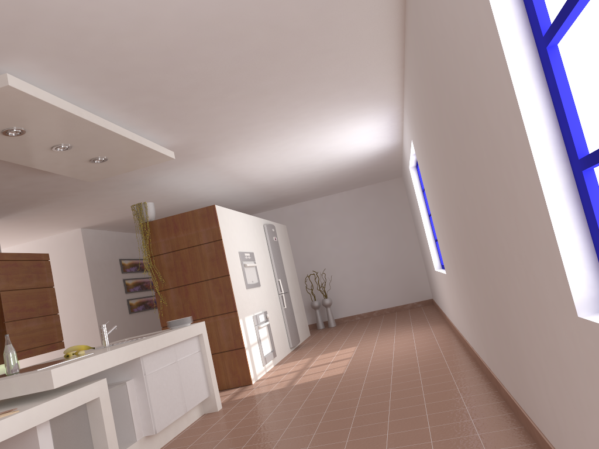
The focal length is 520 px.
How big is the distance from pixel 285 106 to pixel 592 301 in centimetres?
359

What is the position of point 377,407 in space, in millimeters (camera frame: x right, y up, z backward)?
(533, -1262, -3570)

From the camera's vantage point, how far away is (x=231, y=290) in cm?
567

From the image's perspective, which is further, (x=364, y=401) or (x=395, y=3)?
(x=364, y=401)

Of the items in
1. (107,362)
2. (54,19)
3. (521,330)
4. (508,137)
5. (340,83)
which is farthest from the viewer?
(340,83)

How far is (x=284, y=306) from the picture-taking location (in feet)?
25.0

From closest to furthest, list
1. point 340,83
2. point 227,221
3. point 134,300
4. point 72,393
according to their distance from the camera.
point 72,393 → point 340,83 → point 227,221 → point 134,300

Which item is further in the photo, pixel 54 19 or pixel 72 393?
pixel 72 393

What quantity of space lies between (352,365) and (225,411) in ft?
4.83

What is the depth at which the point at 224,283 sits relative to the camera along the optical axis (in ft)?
18.7

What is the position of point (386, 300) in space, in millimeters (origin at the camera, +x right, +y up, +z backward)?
(1669, -1467, -9966)

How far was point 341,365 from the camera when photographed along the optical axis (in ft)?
18.1

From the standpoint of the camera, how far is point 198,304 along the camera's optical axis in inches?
226

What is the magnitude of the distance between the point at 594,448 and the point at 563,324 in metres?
0.37

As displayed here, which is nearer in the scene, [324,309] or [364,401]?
[364,401]

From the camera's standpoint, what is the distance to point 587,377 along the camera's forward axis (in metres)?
1.40

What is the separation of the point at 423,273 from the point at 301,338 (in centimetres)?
290

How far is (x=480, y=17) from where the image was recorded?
1585 mm

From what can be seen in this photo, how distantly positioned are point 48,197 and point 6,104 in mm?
2973

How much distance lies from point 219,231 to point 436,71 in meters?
3.54

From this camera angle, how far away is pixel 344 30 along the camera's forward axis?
341 cm

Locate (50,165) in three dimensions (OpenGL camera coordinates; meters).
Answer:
(-2.08, 0.49, -4.32)

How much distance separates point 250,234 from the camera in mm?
6929
